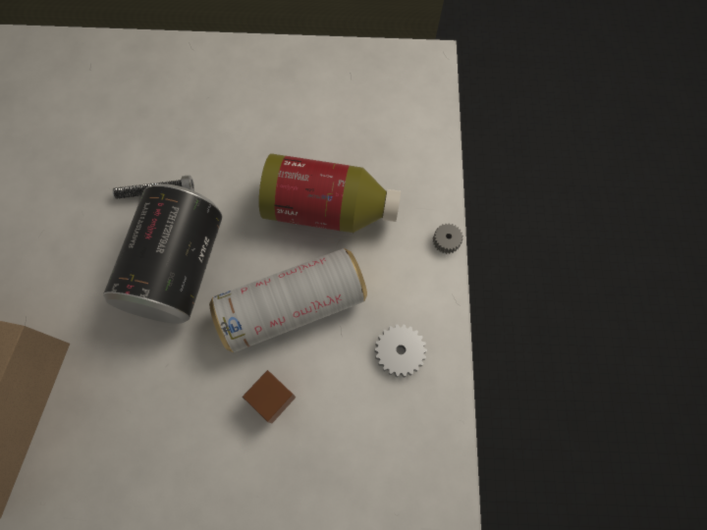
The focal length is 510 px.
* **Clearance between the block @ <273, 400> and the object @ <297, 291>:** 1 inch
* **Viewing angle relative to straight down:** 20°
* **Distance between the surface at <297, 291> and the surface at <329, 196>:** 4 inches
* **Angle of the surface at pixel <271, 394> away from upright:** 90°
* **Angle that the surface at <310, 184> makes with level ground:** 12°
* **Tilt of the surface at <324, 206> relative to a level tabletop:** 46°
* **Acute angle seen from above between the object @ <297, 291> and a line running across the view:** 22°
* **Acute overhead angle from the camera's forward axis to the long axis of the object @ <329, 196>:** 83°
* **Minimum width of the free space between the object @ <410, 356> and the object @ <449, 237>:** 3 inches
